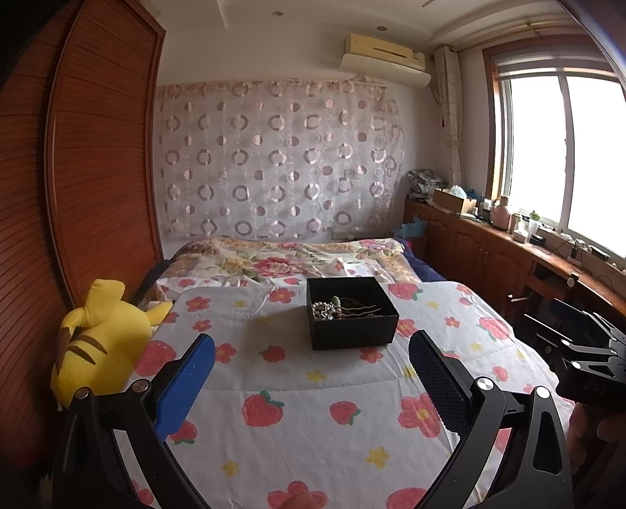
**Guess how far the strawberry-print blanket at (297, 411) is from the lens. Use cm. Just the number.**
24.3

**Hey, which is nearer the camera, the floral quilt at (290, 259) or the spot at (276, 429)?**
spot at (276, 429)

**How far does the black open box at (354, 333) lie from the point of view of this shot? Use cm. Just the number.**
33.2

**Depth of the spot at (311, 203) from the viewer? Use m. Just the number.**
2.145

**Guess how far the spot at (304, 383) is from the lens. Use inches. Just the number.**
11.2

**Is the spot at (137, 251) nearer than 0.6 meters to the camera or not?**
No.

